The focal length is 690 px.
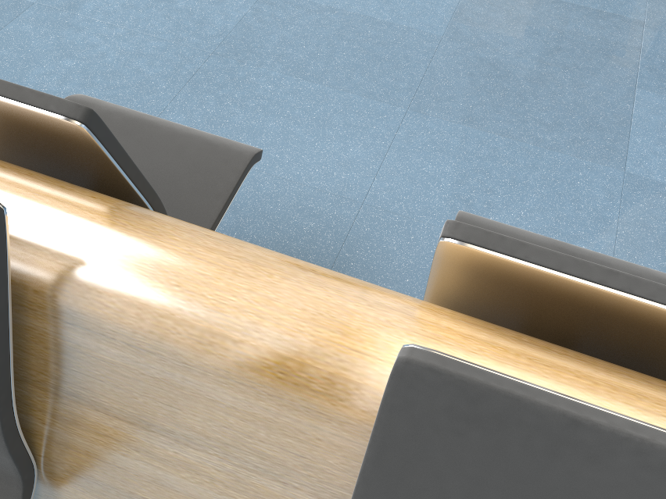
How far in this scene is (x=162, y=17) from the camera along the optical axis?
8.64 ft

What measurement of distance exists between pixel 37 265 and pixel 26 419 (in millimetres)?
272

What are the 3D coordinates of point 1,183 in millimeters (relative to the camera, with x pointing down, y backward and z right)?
(-91, -946, -452)

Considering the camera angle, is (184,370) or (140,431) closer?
(184,370)

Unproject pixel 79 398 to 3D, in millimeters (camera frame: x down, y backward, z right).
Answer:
(207, -957, -352)

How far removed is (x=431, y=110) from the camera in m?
2.39

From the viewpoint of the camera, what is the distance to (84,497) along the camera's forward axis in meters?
1.06

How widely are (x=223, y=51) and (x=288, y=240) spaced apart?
927 mm

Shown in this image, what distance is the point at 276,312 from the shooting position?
844mm

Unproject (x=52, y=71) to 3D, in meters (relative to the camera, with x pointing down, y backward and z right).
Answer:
(-0.61, -2.37, -0.96)

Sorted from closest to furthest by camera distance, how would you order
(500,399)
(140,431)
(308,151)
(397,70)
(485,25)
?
(500,399)
(140,431)
(308,151)
(397,70)
(485,25)

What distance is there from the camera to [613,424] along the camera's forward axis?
0.66 meters

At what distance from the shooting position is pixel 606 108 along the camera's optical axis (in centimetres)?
247

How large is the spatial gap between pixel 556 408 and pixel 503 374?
0.20 ft

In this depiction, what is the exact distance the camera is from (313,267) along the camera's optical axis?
92cm

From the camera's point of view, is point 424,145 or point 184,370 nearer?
point 184,370

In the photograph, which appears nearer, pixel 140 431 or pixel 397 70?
pixel 140 431

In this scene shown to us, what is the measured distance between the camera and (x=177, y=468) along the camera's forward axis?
0.96m

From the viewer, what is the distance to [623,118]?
2.44 metres

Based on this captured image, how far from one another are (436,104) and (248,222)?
2.79ft

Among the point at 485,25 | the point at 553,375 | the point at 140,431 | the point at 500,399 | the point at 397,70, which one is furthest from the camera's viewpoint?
the point at 485,25

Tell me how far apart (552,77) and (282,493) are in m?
2.10

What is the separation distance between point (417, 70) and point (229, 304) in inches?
74.1
